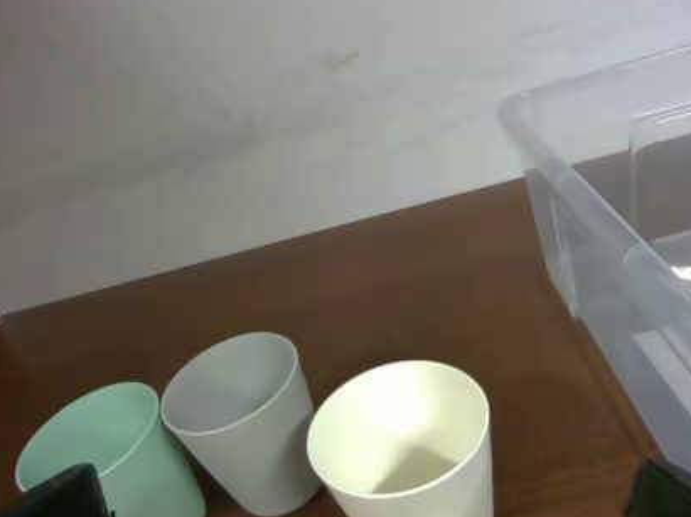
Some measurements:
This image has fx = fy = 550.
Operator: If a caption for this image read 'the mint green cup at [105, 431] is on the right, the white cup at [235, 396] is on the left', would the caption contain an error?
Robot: Yes.
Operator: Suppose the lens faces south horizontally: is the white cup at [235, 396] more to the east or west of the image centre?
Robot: East.
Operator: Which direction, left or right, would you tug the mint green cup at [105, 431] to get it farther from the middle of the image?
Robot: Left.
